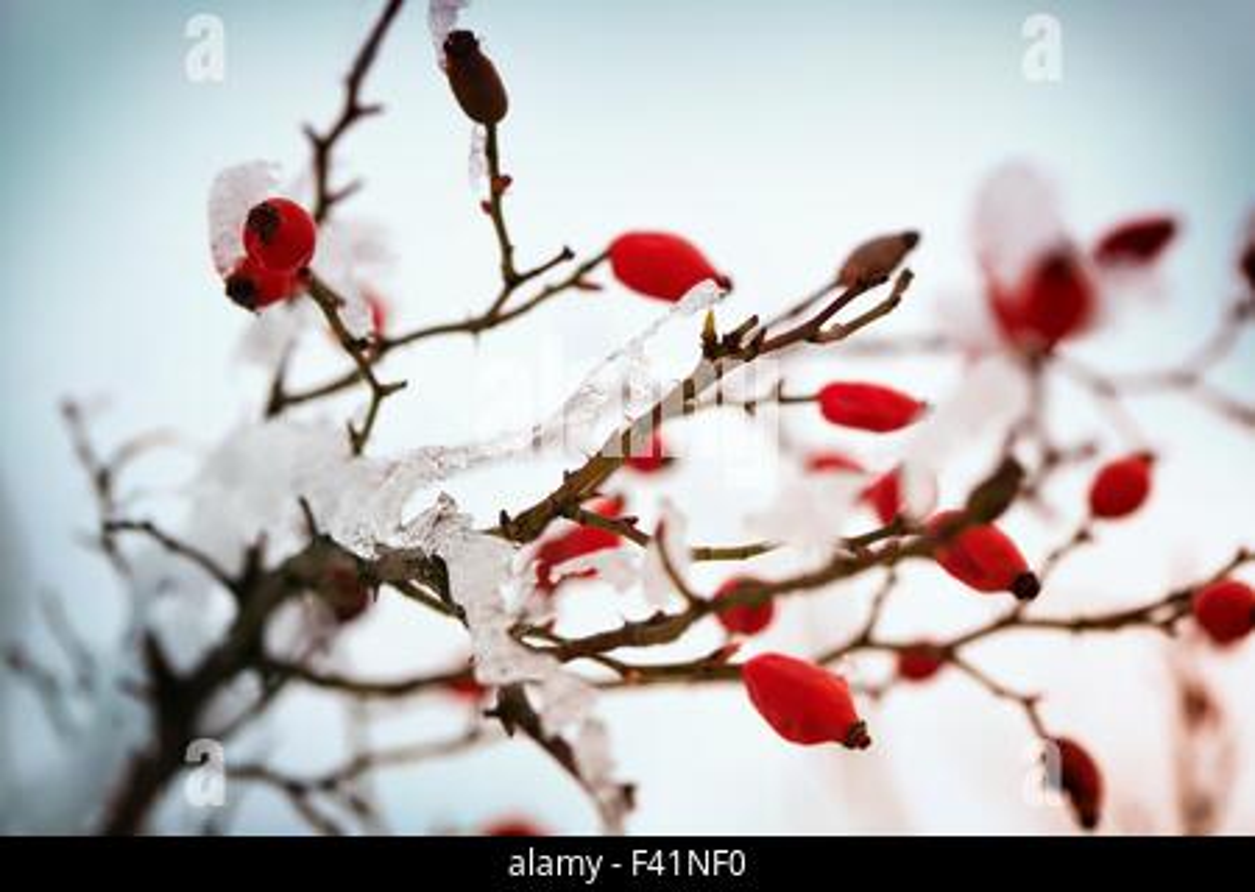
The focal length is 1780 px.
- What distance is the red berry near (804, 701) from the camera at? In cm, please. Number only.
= 26
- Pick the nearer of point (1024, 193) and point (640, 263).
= point (1024, 193)
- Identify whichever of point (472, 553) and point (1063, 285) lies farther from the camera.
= point (472, 553)
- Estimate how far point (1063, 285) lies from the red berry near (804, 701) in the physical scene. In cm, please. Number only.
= 8
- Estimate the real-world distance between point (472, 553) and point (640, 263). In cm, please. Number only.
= 6
